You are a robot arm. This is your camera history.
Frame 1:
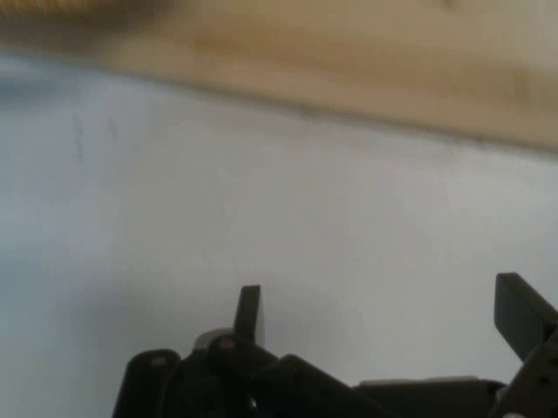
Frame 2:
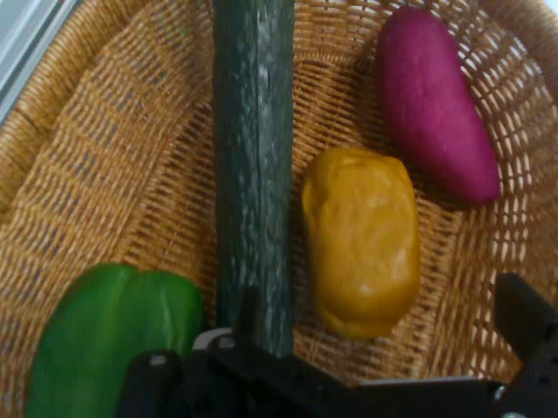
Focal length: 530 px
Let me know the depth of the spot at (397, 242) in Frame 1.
~33.1 centimetres
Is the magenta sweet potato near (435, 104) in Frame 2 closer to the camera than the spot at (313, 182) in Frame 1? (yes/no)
yes
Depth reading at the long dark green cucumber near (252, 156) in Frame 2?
~23.3 centimetres
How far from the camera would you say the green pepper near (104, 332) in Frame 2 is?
~21.3 centimetres
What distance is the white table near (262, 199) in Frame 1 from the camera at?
~32.8 centimetres
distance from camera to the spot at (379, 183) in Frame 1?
~33.1 centimetres
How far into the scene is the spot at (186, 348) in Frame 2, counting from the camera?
~21.2 centimetres
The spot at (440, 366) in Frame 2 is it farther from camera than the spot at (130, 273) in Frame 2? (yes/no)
yes
